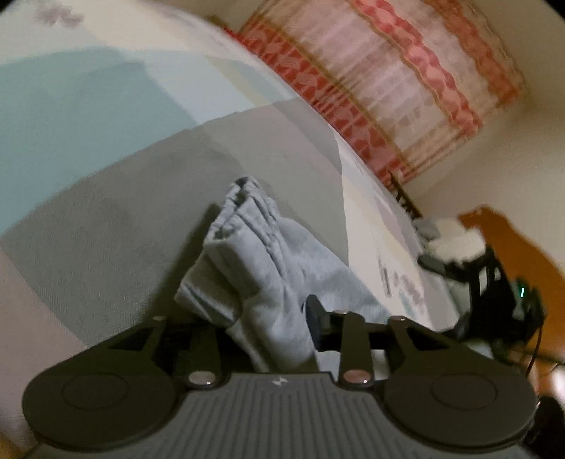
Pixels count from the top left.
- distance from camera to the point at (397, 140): 2.251 m
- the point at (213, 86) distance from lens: 0.359 m
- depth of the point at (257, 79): 0.633 m
